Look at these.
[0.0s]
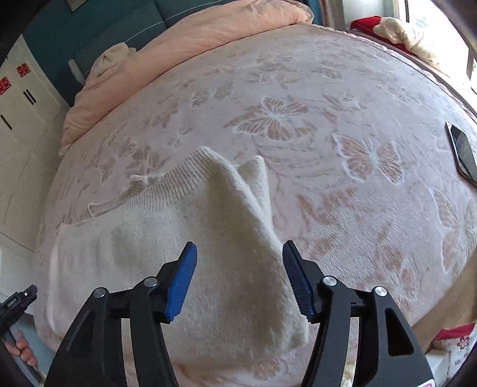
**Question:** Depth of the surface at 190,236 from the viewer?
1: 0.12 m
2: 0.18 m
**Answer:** 2: 0.18 m

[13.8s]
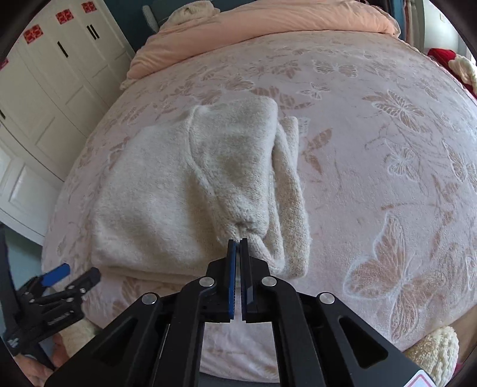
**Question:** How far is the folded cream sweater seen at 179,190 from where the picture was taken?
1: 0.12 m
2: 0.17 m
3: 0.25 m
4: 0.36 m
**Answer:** 2: 0.17 m

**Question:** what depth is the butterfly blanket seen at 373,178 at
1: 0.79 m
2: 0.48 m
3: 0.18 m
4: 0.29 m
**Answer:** 3: 0.18 m

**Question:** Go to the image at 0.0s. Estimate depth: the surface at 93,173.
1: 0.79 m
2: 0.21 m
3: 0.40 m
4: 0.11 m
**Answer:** 3: 0.40 m

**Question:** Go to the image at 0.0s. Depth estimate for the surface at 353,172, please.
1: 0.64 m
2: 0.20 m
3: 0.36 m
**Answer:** 2: 0.20 m

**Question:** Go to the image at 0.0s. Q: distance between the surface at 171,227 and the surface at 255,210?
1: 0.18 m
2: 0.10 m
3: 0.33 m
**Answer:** 2: 0.10 m

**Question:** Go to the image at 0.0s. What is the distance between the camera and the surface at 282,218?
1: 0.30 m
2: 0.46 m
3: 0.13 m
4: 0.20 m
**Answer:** 4: 0.20 m

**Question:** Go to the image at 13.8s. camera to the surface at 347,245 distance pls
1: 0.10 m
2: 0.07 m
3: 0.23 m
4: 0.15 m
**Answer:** 4: 0.15 m

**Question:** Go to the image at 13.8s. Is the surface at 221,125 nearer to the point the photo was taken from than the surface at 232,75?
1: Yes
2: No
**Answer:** 1: Yes

